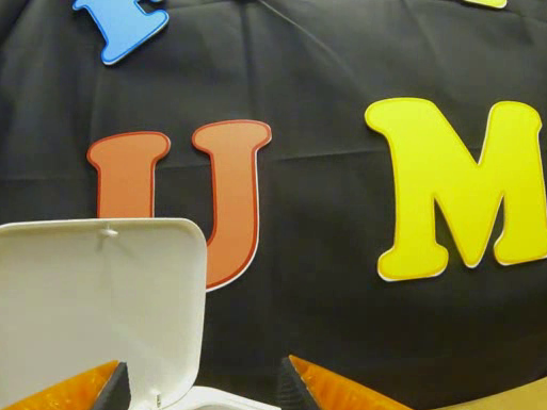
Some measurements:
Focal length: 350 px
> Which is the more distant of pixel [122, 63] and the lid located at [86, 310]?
Looks like pixel [122, 63].
